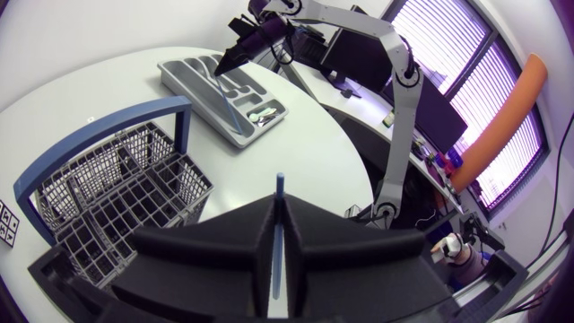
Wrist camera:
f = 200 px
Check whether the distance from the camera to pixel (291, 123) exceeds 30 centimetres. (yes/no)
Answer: Yes
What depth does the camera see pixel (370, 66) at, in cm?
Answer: 126 centimetres
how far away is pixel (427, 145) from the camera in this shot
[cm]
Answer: 154 centimetres
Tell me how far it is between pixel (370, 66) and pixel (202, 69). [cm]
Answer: 116 centimetres
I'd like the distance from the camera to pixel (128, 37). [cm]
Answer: 49 centimetres
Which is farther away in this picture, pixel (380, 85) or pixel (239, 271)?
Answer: Pixel (380, 85)
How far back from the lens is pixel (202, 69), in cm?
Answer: 59 centimetres
